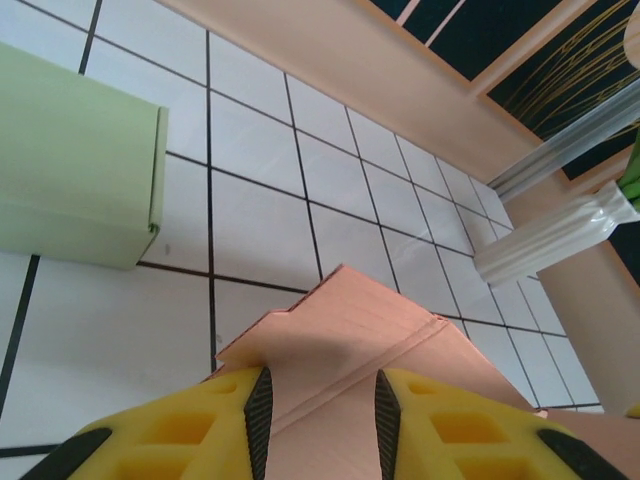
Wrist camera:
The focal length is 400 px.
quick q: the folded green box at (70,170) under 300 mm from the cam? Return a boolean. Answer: True
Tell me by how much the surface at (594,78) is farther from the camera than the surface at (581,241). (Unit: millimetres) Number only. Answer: 173
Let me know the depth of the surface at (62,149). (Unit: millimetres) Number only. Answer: 201
